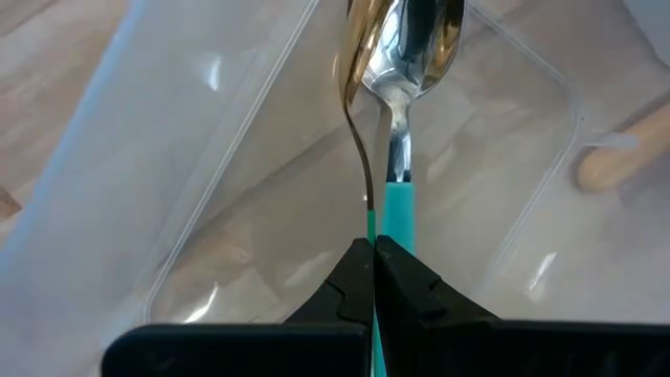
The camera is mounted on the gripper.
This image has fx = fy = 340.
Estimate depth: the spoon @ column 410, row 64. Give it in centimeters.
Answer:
around 11.2 centimeters
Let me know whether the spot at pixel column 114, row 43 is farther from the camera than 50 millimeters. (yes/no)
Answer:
yes
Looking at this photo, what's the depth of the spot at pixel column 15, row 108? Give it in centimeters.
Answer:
around 10.8 centimeters
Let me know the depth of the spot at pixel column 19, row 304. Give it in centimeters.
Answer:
around 11.9 centimeters
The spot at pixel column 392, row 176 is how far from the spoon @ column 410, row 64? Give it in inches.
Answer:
around 1.5 inches
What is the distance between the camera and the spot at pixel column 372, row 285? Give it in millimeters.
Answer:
around 74 millimeters
